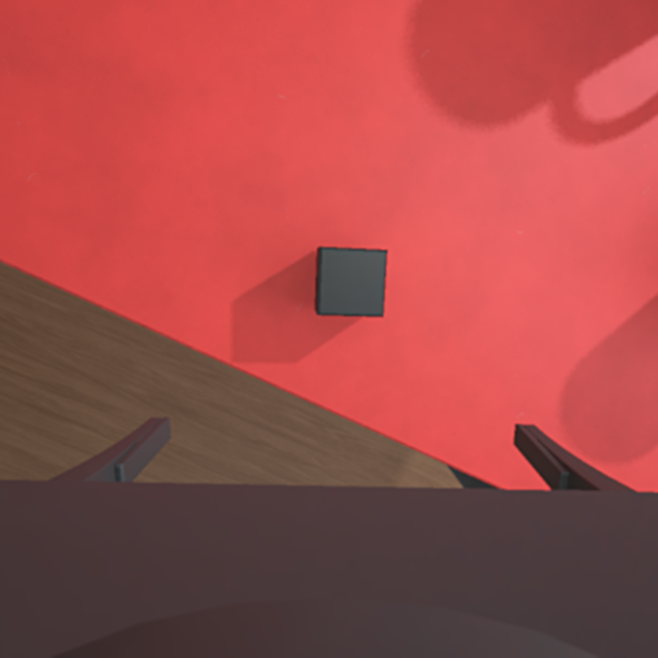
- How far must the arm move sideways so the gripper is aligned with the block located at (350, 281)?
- right 4 millimeters
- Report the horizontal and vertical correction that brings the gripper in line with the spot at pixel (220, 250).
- left 70 millimeters and up 46 millimeters
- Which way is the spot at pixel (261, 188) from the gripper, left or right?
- left
